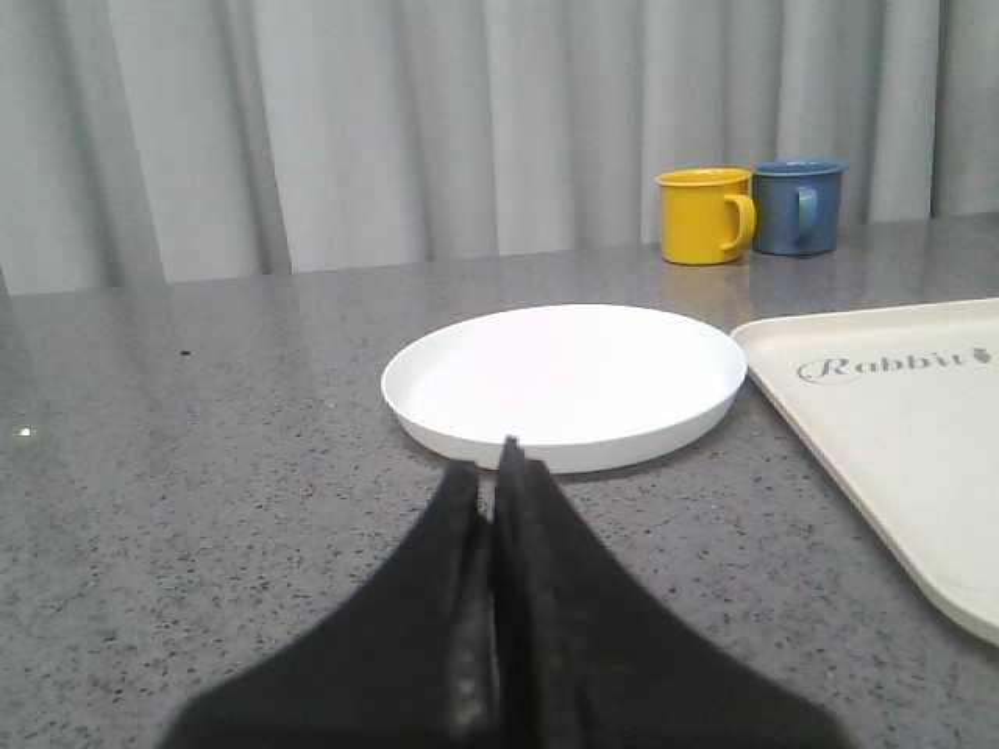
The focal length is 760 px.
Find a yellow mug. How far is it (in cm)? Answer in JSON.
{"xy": [709, 211], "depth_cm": 60.5}
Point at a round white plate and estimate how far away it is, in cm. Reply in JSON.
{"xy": [598, 386], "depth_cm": 41.4}
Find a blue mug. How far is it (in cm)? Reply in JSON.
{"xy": [796, 194], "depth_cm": 60.1}
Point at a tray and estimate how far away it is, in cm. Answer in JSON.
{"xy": [890, 390], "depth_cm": 36.6}
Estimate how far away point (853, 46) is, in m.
0.671
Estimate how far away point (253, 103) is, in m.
0.687
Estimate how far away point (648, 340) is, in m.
0.449
